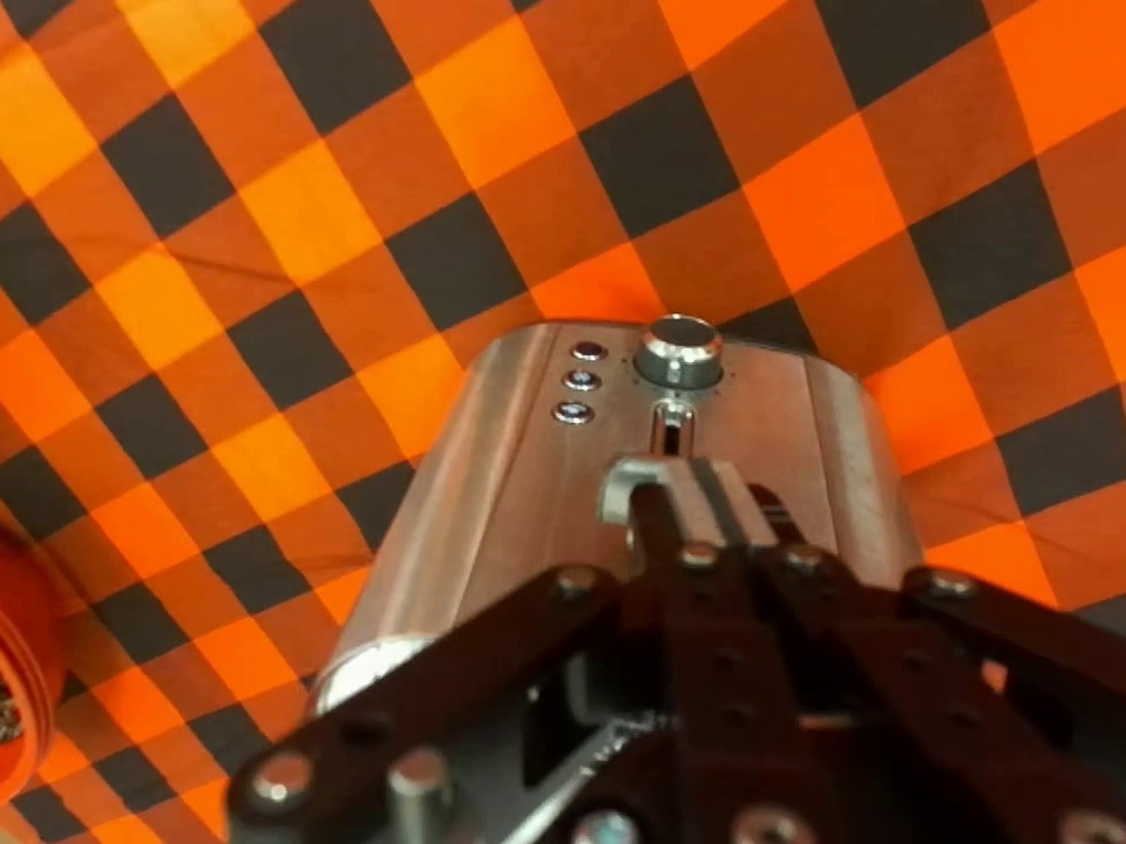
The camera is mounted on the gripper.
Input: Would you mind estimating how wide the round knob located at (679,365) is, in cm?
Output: 2.4 centimetres
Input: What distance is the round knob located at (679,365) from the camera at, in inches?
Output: 9.9 inches
